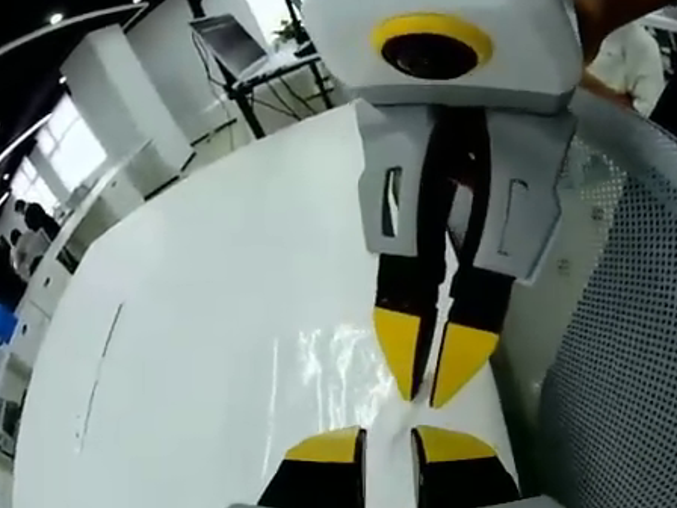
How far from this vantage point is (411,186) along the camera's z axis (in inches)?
4.60

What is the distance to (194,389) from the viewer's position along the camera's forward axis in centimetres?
30.4

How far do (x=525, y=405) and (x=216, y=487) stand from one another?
0.891ft

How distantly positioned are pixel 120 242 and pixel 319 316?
2.613 ft

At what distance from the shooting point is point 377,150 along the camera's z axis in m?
0.121

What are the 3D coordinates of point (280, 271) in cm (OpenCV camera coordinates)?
(-6.9, 2.0, 37.4)

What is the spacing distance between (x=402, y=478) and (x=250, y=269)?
0.303 metres

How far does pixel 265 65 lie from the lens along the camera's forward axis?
78.8 cm

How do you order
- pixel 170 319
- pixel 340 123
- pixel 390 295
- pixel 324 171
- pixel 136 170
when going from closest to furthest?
pixel 390 295, pixel 170 319, pixel 324 171, pixel 340 123, pixel 136 170

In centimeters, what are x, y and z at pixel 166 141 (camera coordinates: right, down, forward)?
(-243.9, -159.7, 384.1)

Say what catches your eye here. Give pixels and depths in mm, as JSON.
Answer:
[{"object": "glossy white table", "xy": [192, 371], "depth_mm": 323}]

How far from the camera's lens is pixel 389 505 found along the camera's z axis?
0.165 m

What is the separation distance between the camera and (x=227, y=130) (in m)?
4.364

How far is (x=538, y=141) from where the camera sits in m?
0.089

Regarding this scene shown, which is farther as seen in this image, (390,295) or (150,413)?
(150,413)

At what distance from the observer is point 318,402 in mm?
241

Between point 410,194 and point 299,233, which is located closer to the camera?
point 410,194

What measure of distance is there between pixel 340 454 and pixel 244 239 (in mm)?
411
